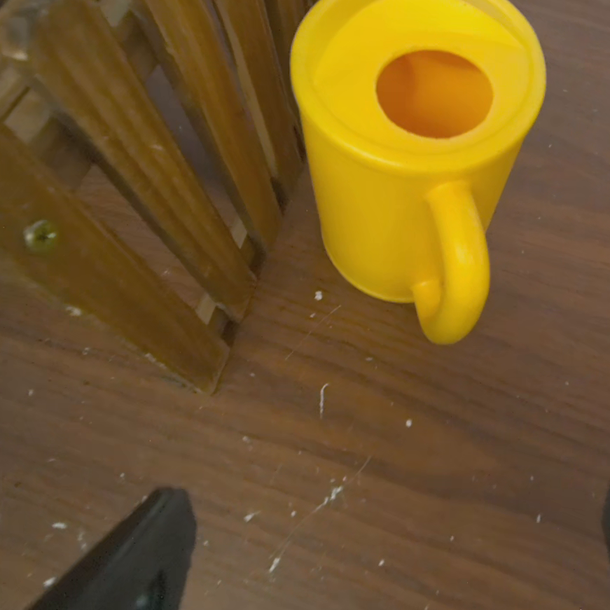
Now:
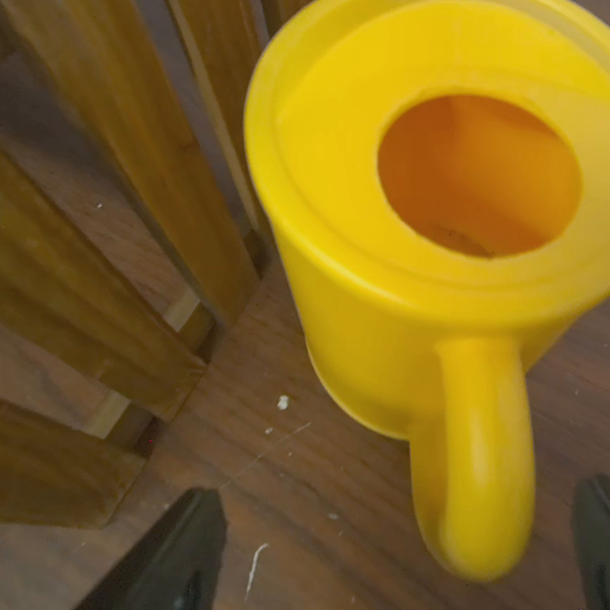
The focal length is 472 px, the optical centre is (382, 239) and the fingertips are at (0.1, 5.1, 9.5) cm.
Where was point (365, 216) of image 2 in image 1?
[375, 124]
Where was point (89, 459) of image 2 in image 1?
[203, 337]
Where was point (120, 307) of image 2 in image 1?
[214, 227]
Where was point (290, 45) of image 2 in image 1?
[308, 35]
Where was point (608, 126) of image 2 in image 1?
[503, 57]
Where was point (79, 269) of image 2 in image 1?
[196, 199]
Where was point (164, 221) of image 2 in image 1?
[232, 168]
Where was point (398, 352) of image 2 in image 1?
[402, 206]
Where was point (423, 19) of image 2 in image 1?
[387, 8]
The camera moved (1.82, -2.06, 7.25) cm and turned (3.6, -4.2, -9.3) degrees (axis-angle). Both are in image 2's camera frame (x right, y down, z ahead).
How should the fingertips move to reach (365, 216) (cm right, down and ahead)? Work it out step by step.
In image 1: (375, 124)
Lens distortion: small
Corrected for the turn = (375, 124) rotated by (-3.6, 4.2, 9.3) degrees = (425, 158)
Parallax in x = 425 − 365 = 60 px
Pixels from centre = 425 − 382 = 43 px
Depth = (focal length × move right − pixels from centre × move ahead) / parallax = (472 × 1.82 − 43 × 7.25) / 60 = (859.04 − 311.75) / 60 = 547.29 / 60 = 9.1 cm
Right of the camera = (x − centre x) × depth / focal length = (365 − 382) × 9.1 / 472 = -0.3 cm
Down from the camera = (y − centre y) × depth / focal length = (216 − 239) × 9.1 / 472 = -0.4 cm
Offset = (right, down, depth) − fingertips = (-0.3, -0.4, 9.1) − (0.1, 5.1, 9.5) = (-0.4, -5.5, -0.4) cm
Between the fingers? no
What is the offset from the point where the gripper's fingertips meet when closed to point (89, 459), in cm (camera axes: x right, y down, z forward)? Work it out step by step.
In image 1: (203, 337)
Lens distortion: small
Corrected for the turn = (203, 337) rotated by (-3.6, 4.2, 9.3) degrees = (224, 338)
Parallax in x = 224 − 89 = 135 px
Pixels from centre = 224 − 382 = -158 px
Depth = (focal length × move right − pixels from centre × move ahead) / parallax = (472 × 1.82 − (-158) × 7.25) / 135 = (859.04 − (-1145.5)) / 135 = 2004.54 / 135 = 14.8 cm
Right of the camera ≈ -9.3 cm
Down from the camera ≈ 6.5 cm
Offset = (right, down, depth) − fingertips = (-9.3, 6.5, 14.8) − (0.1, 5.1, 9.5) = (-9.4, 1.4, 5.3) cm
Between the fingers? no
